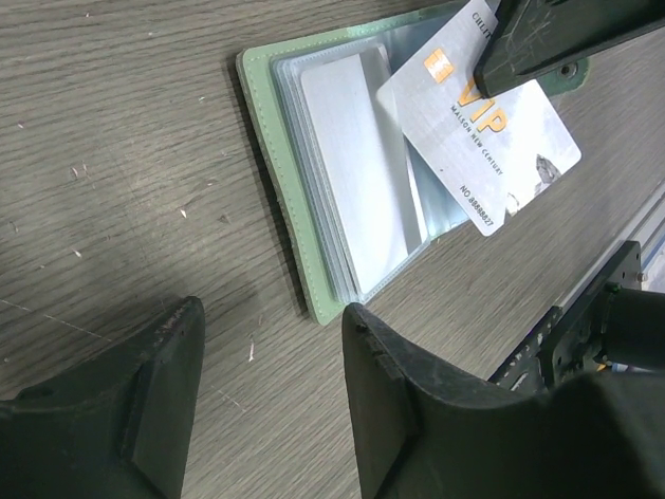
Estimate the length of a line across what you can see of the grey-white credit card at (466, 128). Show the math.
Real span ~ 4.9 cm
Edges: (425, 161), (524, 83)
Apparent span = sqrt((524 - 425)**2 + (161 - 83)**2) = 126 px
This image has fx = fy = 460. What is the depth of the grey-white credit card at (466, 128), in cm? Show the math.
Distance from the camera = focal length * real span / apparent span = 460 * 4.9 / 126 = 17.9 cm
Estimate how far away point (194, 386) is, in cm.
12.8
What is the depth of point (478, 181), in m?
0.198
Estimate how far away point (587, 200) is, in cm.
36.0
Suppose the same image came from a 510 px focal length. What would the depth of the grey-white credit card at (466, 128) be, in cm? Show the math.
Distance from the camera = focal length * real span / apparent span = 510 * 4.9 / 126 = 19.8 cm
